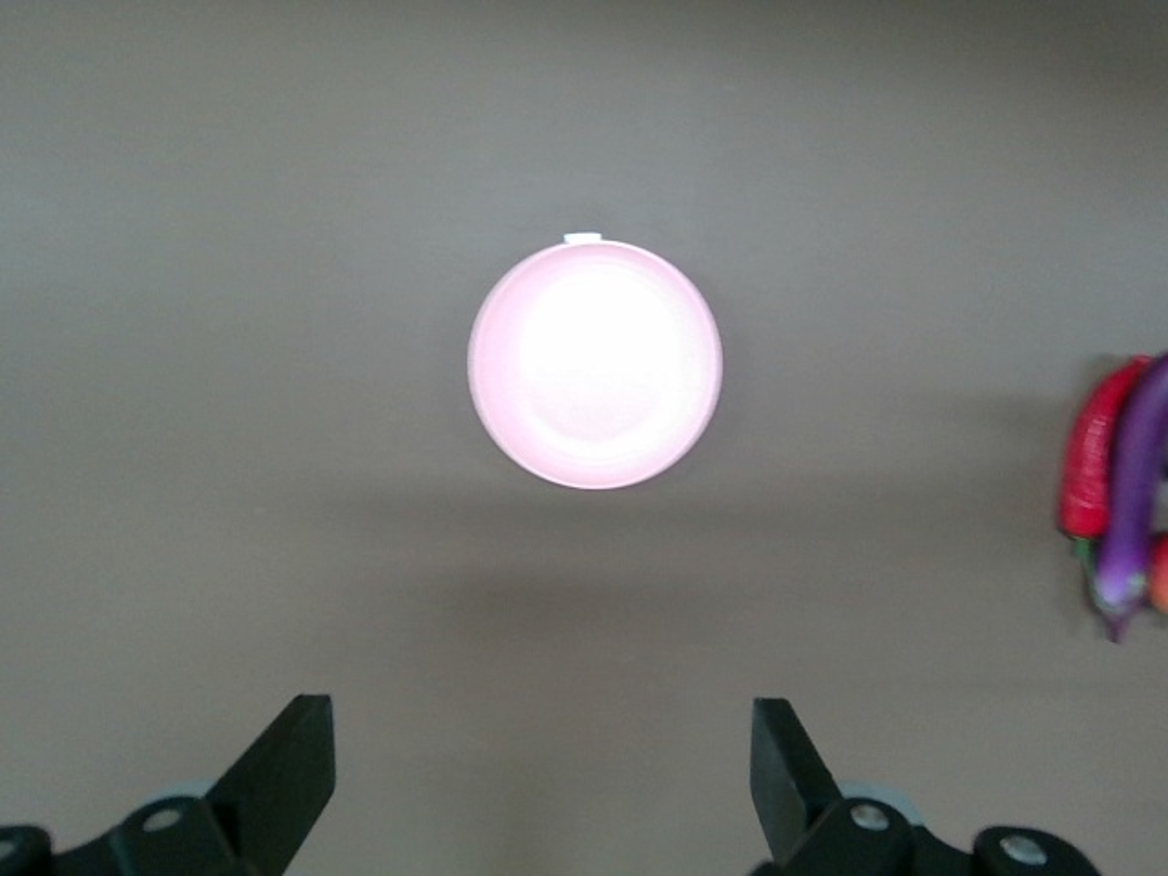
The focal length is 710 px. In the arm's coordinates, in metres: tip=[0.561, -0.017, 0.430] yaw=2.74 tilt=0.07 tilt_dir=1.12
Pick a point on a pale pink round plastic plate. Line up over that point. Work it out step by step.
Pale pink round plastic plate: pixel (595, 365)
Going straight down, the gripper lands at: (579, 437)
Offset right in the picture ≈ 0.015 m
Offset up in the picture ≈ 0.060 m
Picture right, in the arm's axes = (cos(yaw), sin(yaw)) = (cos(2.74), sin(2.74)) = (-0.920, 0.391)
Picture up, in the arm's axes = (-sin(yaw), cos(yaw)) = (-0.391, -0.920)
Move = offset right × picture right + offset up × picture up = 0.015 × (-0.920, 0.391) + 0.060 × (-0.391, -0.920) = (-0.037, -0.049) m
Goal = tip + move = (0.561, -0.017) + (-0.037, -0.049) = (0.524, -0.066) m
Length of the move = √((-0.037)² + (-0.049)²) = 0.061 m
Lined up already (within 0.02 m)? 0.061 ≥ 0.02, so no
